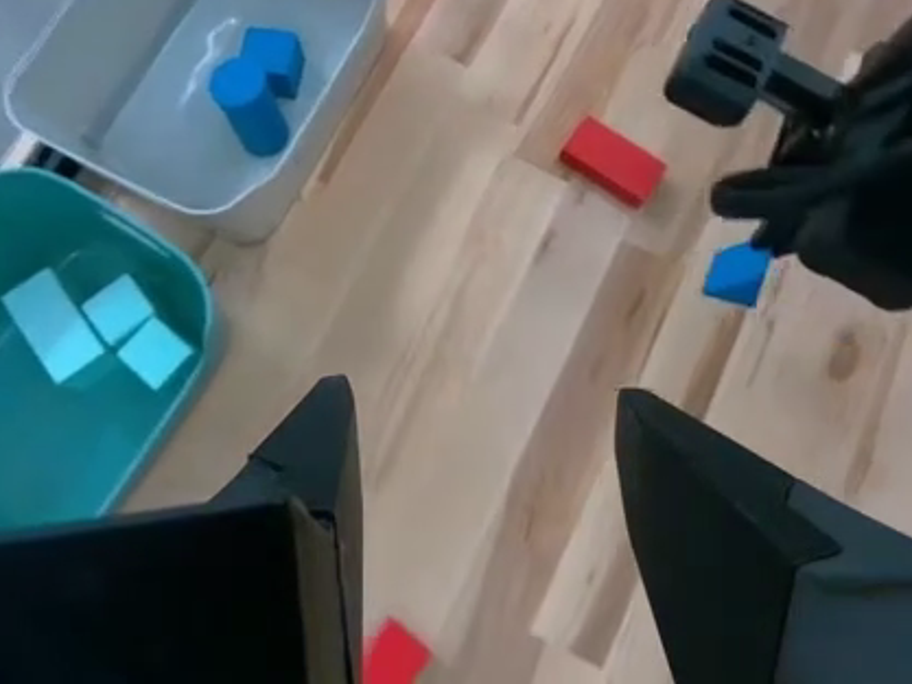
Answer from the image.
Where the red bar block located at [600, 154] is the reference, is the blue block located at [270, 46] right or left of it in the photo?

left

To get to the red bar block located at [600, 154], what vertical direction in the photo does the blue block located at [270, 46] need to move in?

down

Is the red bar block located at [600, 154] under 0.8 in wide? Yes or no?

no

